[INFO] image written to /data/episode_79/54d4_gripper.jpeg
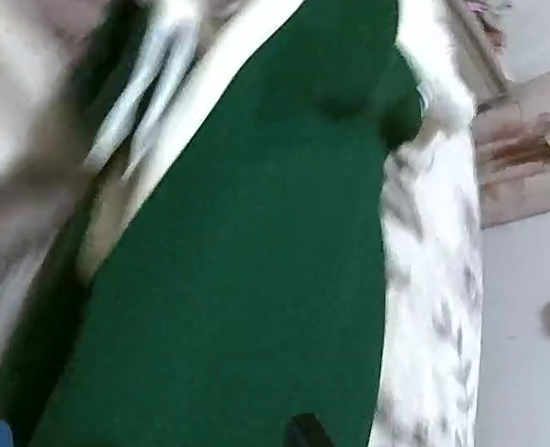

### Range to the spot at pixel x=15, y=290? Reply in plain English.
In camera coordinates, the spot at pixel x=15, y=290 has a depth of 20.7cm.

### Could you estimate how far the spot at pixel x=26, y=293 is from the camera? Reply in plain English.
The camera sees the spot at pixel x=26, y=293 at a depth of 21.1cm.

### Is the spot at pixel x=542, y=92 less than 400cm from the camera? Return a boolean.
True

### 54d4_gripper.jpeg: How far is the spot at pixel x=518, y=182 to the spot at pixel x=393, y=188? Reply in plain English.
As the crow flies, the spot at pixel x=518, y=182 to the spot at pixel x=393, y=188 is 118.3cm.

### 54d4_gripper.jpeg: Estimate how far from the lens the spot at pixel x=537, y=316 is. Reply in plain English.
From the lens, the spot at pixel x=537, y=316 is about 143.0cm away.

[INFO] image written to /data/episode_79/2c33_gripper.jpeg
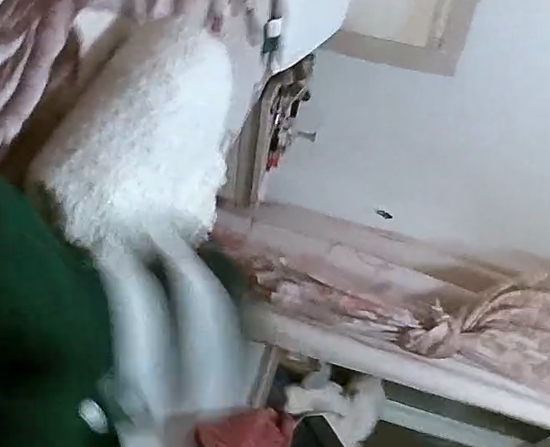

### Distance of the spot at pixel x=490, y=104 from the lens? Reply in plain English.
Relative to the camera, the spot at pixel x=490, y=104 sits at a depth of 158.7cm.

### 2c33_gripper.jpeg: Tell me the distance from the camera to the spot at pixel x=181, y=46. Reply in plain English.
The z-distance from the camera to the spot at pixel x=181, y=46 is 37.8cm.

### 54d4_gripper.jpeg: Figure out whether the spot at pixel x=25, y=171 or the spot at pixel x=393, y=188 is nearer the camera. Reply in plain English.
Comparing the spot at pixel x=393, y=188 and the spot at pixel x=25, y=171, the smaller distance from the camera belongs to the spot at pixel x=25, y=171.

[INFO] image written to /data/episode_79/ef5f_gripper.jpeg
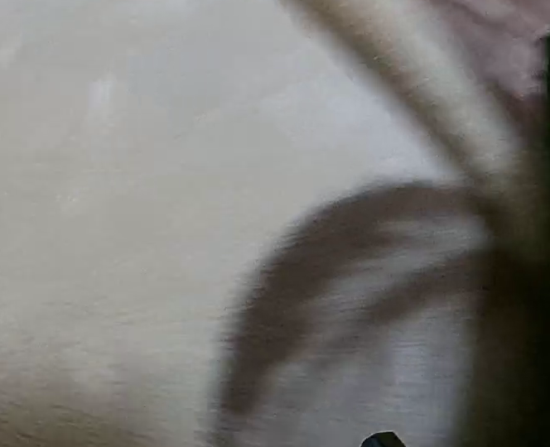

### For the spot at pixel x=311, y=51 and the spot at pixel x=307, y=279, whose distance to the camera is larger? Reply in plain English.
Of the two, the spot at pixel x=311, y=51 and the spot at pixel x=307, y=279, the farther is the spot at pixel x=311, y=51.

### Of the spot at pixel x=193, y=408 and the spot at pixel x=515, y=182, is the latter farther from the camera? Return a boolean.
True

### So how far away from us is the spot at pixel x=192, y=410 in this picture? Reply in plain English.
The camera sees the spot at pixel x=192, y=410 at a depth of 12.8cm.

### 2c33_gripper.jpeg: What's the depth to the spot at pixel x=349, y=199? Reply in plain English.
Relative to the camera, the spot at pixel x=349, y=199 sits at a depth of 203.0cm.

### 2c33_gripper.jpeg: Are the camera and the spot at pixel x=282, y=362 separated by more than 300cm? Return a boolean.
False

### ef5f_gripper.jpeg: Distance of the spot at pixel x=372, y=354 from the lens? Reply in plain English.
The depth of the spot at pixel x=372, y=354 is 15.4cm.

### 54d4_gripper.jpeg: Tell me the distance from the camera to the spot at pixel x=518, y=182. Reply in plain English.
The range from the camera to the spot at pixel x=518, y=182 is 154.6cm.

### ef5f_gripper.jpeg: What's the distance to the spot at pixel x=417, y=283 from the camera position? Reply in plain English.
The spot at pixel x=417, y=283 sits 17.1cm from the camera.

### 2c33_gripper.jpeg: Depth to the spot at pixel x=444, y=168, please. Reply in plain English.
Looking through the camera, the spot at pixel x=444, y=168 is about 183.1cm away.

